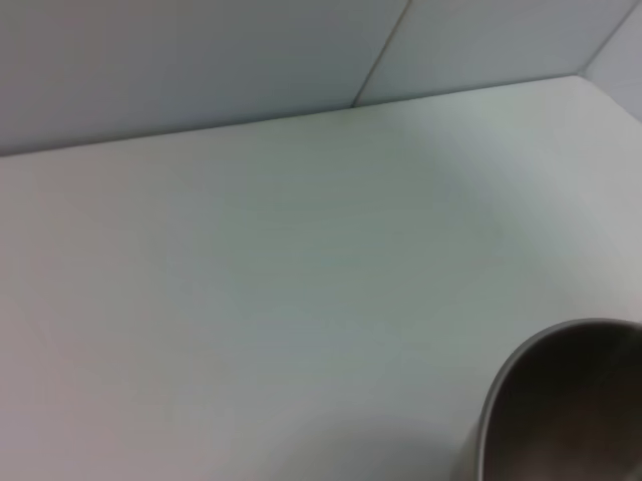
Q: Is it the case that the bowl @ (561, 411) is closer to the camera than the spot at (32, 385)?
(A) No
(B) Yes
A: A
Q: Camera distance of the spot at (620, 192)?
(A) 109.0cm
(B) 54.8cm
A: B
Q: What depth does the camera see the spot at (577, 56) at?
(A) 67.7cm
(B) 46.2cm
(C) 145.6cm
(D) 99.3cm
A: A
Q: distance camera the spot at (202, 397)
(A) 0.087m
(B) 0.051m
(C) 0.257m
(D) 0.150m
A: C
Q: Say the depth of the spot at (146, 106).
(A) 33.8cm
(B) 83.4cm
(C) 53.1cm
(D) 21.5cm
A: A
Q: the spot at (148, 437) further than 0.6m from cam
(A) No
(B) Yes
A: A
